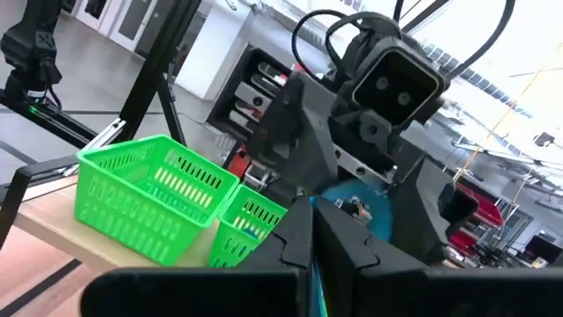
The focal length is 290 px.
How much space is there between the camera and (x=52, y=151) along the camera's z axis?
1.971 metres

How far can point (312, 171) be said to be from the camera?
0.130m

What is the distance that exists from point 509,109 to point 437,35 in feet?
5.131

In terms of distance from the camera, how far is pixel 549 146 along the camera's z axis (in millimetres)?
3990

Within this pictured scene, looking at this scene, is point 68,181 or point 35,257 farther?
point 35,257

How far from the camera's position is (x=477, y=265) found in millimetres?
2487

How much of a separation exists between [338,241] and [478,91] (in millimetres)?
4792

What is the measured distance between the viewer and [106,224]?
22.7 centimetres

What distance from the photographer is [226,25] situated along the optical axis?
15.892 feet

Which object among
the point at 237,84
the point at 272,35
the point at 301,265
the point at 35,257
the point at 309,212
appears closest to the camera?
the point at 301,265

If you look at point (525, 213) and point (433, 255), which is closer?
point (433, 255)

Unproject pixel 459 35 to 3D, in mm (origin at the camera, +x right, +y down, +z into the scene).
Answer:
(2033, -1430, 3221)

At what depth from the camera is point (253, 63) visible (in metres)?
0.181

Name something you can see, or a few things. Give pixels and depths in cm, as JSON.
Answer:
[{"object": "green tray", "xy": [150, 198], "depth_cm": 21.2}]

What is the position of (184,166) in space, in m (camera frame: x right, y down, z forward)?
(-0.123, 0.008, 0.354)

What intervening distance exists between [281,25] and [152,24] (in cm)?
211.3

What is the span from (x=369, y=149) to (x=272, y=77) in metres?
0.083

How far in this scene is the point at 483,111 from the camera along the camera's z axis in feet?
13.231
